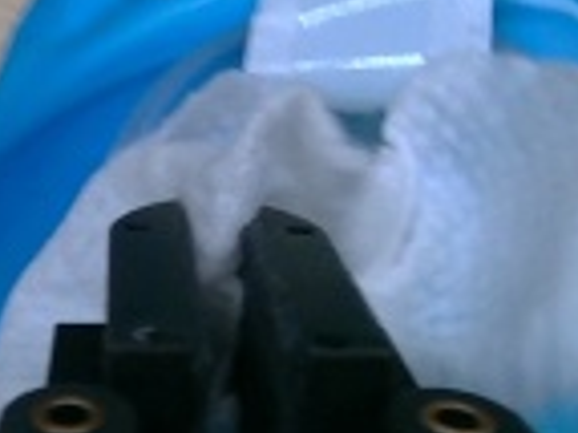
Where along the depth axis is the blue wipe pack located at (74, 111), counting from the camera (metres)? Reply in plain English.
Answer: The z-distance from the camera to the blue wipe pack located at (74, 111) is 0.149m.
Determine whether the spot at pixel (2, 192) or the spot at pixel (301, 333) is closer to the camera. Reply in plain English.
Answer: From the camera's viewpoint, the closer of the spot at pixel (2, 192) and the spot at pixel (301, 333) is the spot at pixel (301, 333).
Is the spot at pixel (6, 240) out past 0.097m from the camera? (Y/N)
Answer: Y.
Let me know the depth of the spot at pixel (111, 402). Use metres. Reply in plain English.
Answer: The camera sees the spot at pixel (111, 402) at a depth of 0.068m.
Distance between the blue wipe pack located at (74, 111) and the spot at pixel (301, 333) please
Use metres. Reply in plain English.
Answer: A straight line from the blue wipe pack located at (74, 111) to the spot at pixel (301, 333) would be 0.089m long.
